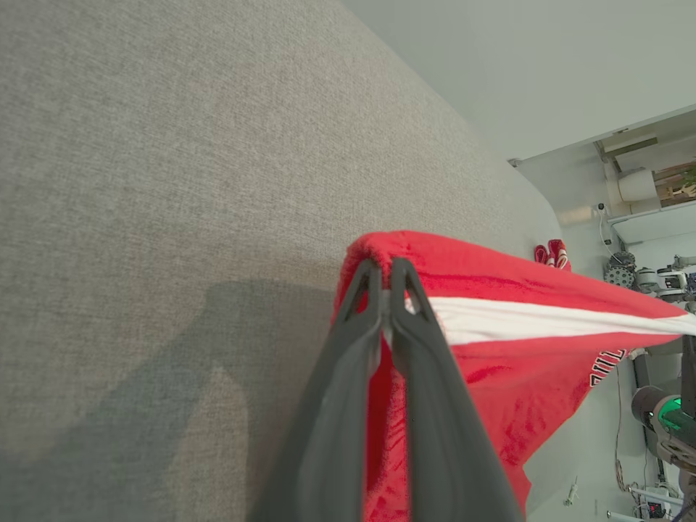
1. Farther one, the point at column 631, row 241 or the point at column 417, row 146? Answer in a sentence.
Between the point at column 631, row 241 and the point at column 417, row 146, the more distant from the lens is the point at column 631, row 241.
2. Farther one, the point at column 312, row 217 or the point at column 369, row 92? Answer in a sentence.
Between the point at column 312, row 217 and the point at column 369, row 92, the more distant from the lens is the point at column 369, row 92.
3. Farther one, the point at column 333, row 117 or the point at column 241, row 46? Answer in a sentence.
Between the point at column 333, row 117 and the point at column 241, row 46, the more distant from the lens is the point at column 333, row 117.
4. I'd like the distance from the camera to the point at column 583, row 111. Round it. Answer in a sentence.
The distance between the lens and the point at column 583, row 111 is 0.70 metres.
